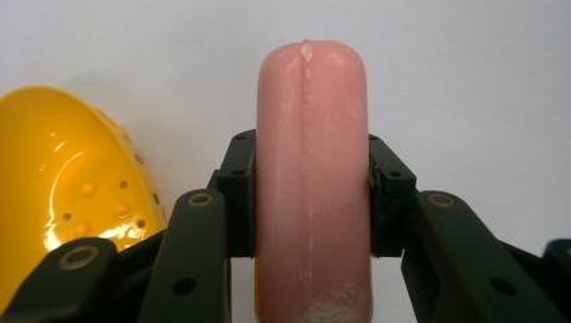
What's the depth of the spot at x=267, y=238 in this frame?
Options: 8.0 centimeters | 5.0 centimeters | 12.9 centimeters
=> 8.0 centimeters
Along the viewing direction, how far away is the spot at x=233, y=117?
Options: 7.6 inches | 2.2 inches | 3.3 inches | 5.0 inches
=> 7.6 inches
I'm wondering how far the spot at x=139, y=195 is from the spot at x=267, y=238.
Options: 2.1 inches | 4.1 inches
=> 4.1 inches
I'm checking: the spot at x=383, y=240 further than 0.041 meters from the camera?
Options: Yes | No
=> Yes
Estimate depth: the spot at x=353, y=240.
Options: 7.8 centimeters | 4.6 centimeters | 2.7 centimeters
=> 7.8 centimeters
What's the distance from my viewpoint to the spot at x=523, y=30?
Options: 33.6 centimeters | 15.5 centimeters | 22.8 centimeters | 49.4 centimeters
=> 22.8 centimeters
